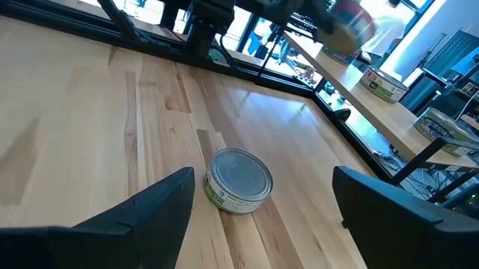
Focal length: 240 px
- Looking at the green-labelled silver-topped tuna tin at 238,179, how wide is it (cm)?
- The breadth of the green-labelled silver-topped tuna tin at 238,179 is about 7.8 cm.
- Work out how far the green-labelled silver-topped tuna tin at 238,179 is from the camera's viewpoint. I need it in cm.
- In camera coordinates, the green-labelled silver-topped tuna tin at 238,179 has a depth of 29.3 cm.
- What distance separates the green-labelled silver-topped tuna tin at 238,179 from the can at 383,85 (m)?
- The distance from the green-labelled silver-topped tuna tin at 238,179 to the can at 383,85 is 0.337 m.
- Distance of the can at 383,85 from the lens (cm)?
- In camera coordinates, the can at 383,85 has a depth of 44.5 cm.
